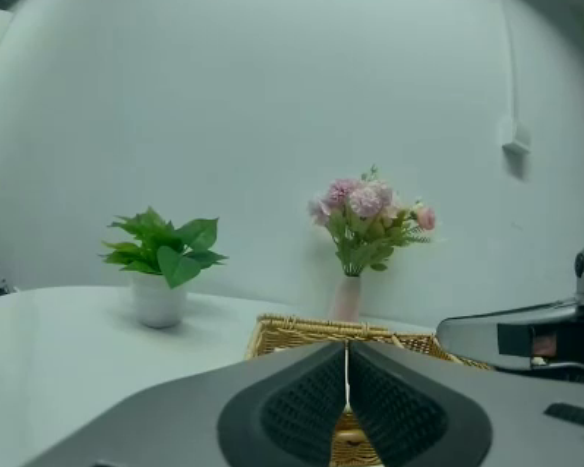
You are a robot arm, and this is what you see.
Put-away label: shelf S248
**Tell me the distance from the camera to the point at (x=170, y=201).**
54.8 cm

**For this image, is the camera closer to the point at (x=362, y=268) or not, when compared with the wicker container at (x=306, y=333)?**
No

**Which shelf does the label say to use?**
Shelf S248

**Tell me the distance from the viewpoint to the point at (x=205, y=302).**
48.9 cm

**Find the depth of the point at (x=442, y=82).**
46.0 cm

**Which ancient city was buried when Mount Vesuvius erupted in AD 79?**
Pompeii

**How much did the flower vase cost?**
The photo doesn't show what the vase cost.

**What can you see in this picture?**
A gripper's dark jaws reach towards a woven basket on a white table, with a leafy potted plant and a vase of flowers standing near a pale wall.

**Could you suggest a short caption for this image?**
Gripper over a basket, with greenery and blooms

